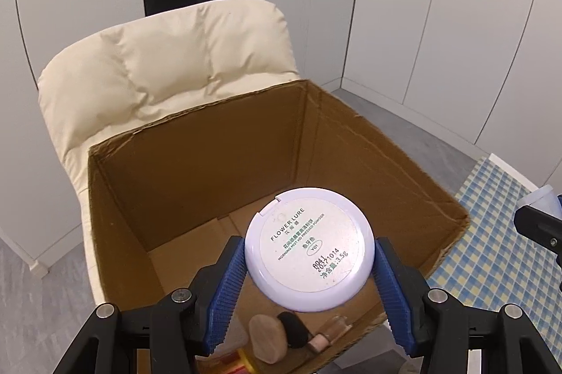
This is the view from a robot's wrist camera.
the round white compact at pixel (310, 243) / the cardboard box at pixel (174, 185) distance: 10.8 in.
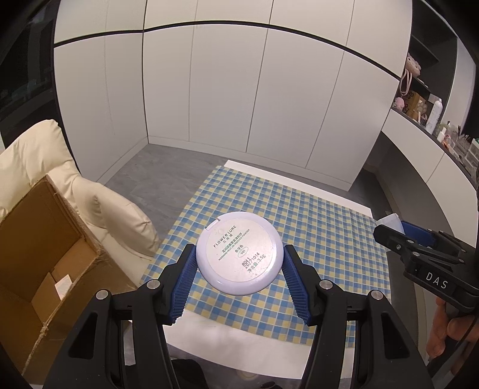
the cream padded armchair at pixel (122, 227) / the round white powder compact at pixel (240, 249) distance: 13.5 in.
